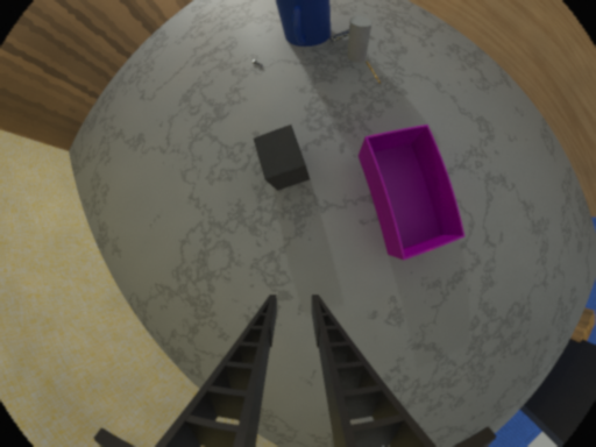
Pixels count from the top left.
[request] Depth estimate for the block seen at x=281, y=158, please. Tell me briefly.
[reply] It's roughly 216 mm from the lens.
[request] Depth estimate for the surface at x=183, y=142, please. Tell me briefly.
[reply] It's roughly 303 mm from the lens.
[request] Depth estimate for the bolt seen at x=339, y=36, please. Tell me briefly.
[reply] It's roughly 265 mm from the lens.
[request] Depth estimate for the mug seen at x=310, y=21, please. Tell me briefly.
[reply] It's roughly 226 mm from the lens.
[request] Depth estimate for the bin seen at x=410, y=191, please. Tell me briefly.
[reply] It's roughly 252 mm from the lens.
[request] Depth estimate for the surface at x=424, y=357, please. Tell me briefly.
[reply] It's roughly 239 mm from the lens.
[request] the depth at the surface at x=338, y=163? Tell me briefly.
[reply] That's 269 mm.
